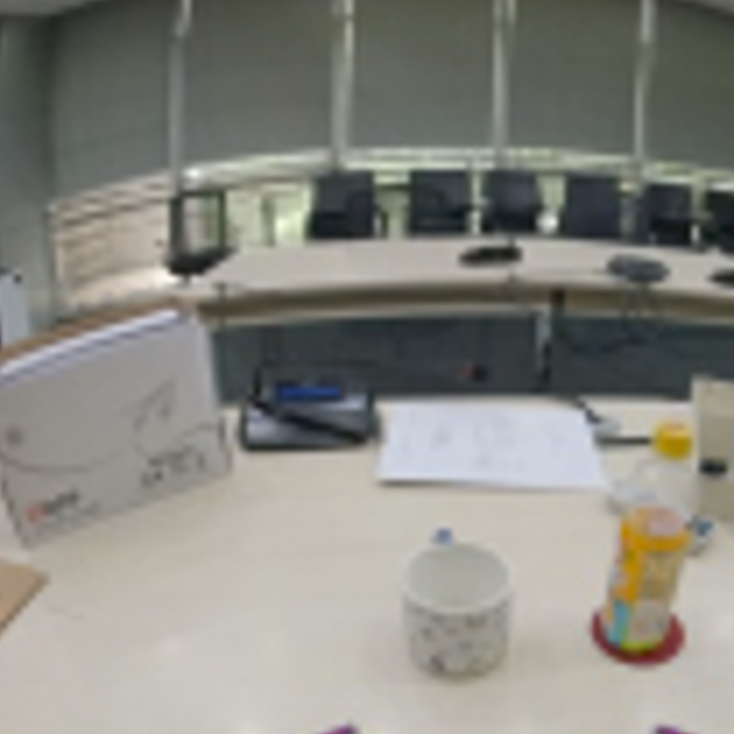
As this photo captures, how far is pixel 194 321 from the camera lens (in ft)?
2.498

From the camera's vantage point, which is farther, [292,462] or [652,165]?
[652,165]

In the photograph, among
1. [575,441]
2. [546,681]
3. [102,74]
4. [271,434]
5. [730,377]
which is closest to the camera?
[546,681]

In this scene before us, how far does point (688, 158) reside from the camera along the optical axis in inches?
210.91

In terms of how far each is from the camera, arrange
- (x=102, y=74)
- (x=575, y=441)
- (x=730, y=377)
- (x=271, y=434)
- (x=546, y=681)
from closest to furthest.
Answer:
(x=546, y=681)
(x=575, y=441)
(x=271, y=434)
(x=730, y=377)
(x=102, y=74)

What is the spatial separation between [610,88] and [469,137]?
1.437 m

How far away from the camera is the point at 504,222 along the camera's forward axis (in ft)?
16.802

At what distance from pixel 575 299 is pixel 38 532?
171.2 cm

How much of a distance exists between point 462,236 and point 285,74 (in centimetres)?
213.6

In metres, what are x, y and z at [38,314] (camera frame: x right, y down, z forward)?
(-2.886, -0.615, 4.791)

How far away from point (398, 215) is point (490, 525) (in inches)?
191.31

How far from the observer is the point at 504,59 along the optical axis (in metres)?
4.953

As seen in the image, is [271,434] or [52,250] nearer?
[271,434]

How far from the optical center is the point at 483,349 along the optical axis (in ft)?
7.367

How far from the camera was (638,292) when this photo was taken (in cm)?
188.4

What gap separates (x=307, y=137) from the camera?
200.52 inches

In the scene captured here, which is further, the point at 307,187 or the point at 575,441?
the point at 307,187

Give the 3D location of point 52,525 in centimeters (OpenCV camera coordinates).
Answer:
(-42.7, 17.7, 72.1)

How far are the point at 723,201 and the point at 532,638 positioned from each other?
6.126 metres

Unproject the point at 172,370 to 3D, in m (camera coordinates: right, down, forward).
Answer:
(-0.246, -0.005, 0.756)

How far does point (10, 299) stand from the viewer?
3.800 meters

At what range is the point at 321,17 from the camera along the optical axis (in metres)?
4.693

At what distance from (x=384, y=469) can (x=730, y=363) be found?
5.685 feet
